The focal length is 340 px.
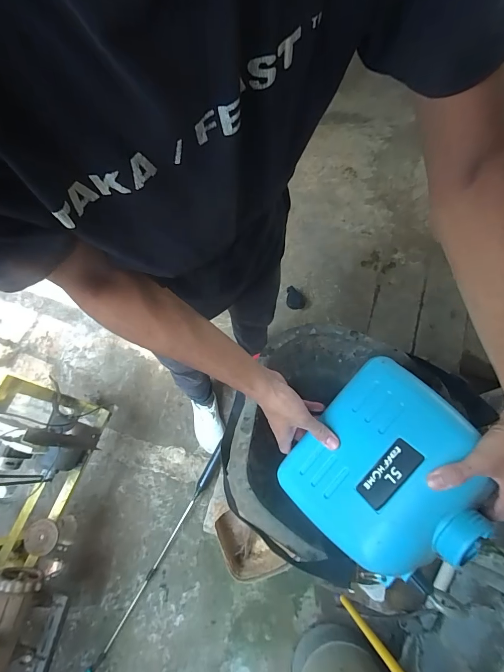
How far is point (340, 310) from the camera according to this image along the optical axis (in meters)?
1.62

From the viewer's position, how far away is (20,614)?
88.0 centimetres

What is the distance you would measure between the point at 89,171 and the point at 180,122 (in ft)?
0.23

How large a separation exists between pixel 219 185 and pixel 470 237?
267mm

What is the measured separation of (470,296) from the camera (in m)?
0.39

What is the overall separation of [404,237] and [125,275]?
1731 millimetres

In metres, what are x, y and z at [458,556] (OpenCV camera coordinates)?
(0.237, 0.253, 0.390)

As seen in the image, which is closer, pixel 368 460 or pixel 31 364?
pixel 368 460

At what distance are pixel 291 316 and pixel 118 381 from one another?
0.85 m

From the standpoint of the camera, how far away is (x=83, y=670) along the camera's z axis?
3.806 feet

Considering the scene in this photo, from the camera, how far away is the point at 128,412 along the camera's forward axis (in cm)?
145.3

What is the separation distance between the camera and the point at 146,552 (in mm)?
1266

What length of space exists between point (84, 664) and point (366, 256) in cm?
203.4

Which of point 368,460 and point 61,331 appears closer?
point 368,460

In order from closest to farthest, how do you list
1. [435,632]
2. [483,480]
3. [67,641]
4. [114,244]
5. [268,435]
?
[114,244], [483,480], [268,435], [435,632], [67,641]

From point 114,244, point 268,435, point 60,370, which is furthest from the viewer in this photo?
point 60,370

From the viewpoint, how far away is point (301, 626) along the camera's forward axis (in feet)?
3.86

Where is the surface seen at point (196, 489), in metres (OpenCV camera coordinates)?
(-0.220, 0.605, 1.319)

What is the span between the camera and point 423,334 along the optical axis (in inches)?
61.75

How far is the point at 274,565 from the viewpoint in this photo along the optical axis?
1.00 m

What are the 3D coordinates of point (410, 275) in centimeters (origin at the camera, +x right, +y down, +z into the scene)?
(79.6, -30.1, 171.9)

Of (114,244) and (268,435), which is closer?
(114,244)

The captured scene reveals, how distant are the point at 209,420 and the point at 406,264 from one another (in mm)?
1255
